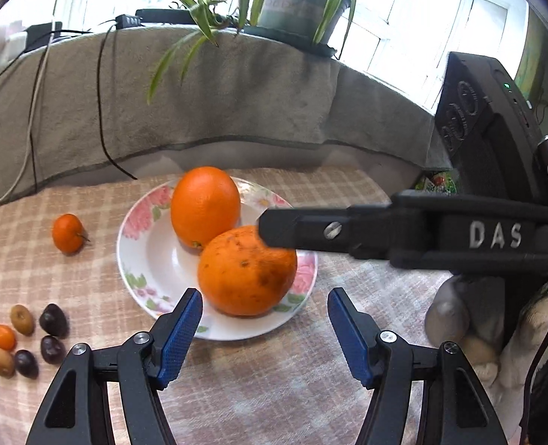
(1) Checking: how far is the point at [271, 360] from my camera right now (meters)? Leave out the unit.
Solution: 0.160
(2) depth from camera for the point at [185, 178]
[meters] Leave out the unit.
Solution: 0.191
(3) Quick one: depth of the point at [252, 331] (meters)? Leave out the unit.
Solution: 0.146
(4) In the actual world, the point at [101, 169] is how far from the point at [185, 178] (meters)? Leave out the unit.
Solution: 0.164
(5) Estimate the distance between the camera and the point at [228, 158]. [meters] Leave out the unit.
Solution: 0.341
(6) How far from the camera would you say the point at [363, 113] is (meters)? Leave out the unit.
Solution: 0.367
(7) Tell me how far it is between the point at [252, 331] and the point at [257, 194]. [meters] Leave out the unit.
Solution: 0.153
